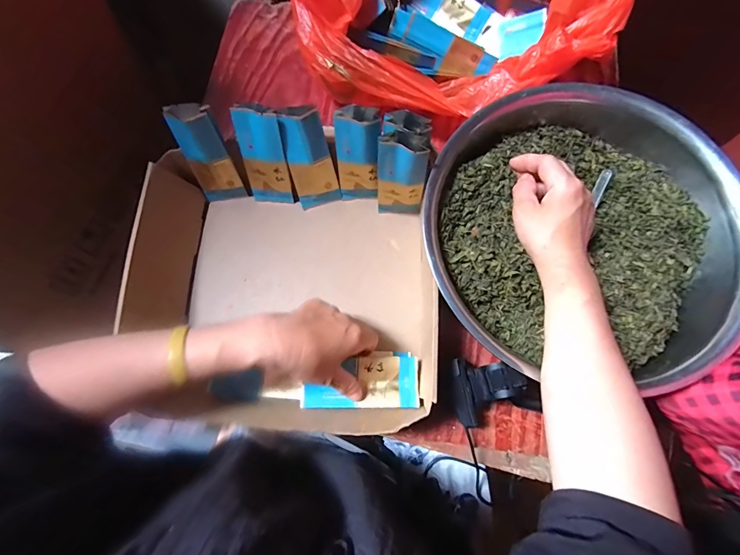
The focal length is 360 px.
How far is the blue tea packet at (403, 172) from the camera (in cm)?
43.0
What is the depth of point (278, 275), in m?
0.385
